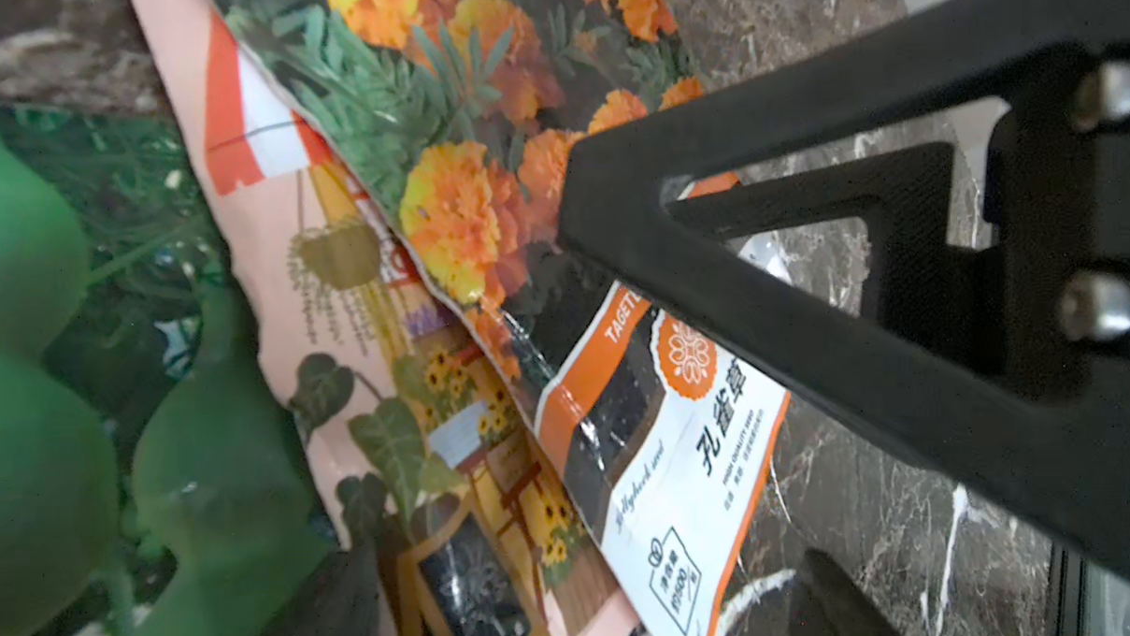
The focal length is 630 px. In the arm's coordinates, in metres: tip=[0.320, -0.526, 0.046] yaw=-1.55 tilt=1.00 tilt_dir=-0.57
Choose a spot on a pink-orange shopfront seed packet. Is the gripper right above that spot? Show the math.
Pink-orange shopfront seed packet: pixel (505, 609)
Spot straight below the gripper: (486, 562)
Error right in the image: about 0.004 m
Error up in the image: about -0.008 m
Image right, in the arm's axes = (cos(yaw), sin(yaw)) = (cos(-1.55), sin(-1.55)) = (0.021, -1.000)
Image up, in the arm's axes = (-sin(yaw), cos(yaw)) = (1.000, 0.021)
Move = error right * image right + error up * image up = 0.004 * (0.021, -1.000) + (-0.008) * (1.000, 0.021) = (-0.008, -0.004) m
Target = tip + move = (0.320, -0.526) + (-0.008, -0.004) = (0.312, -0.530) m
Distance to move = sqrt((-0.008)^2 + (-0.004)^2) = 0.009 m
Lined up (within 0.02 m)? 0.009 < 0.02, so yes
